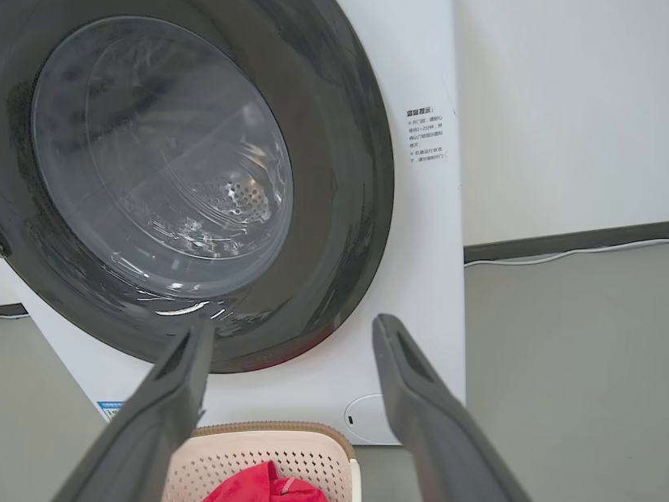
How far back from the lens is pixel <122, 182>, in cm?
45.7 centimetres.
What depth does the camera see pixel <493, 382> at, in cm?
69.2 centimetres.
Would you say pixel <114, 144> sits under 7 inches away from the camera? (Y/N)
N.
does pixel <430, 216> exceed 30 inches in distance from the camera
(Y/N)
N.
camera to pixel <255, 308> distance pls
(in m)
0.449 metres.
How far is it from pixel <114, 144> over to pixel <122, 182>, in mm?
48 millimetres.
